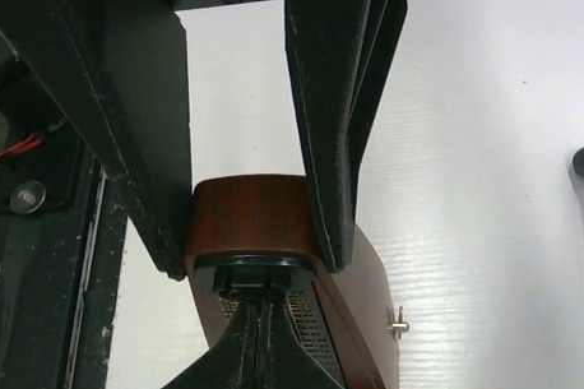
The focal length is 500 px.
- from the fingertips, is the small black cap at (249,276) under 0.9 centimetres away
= nope
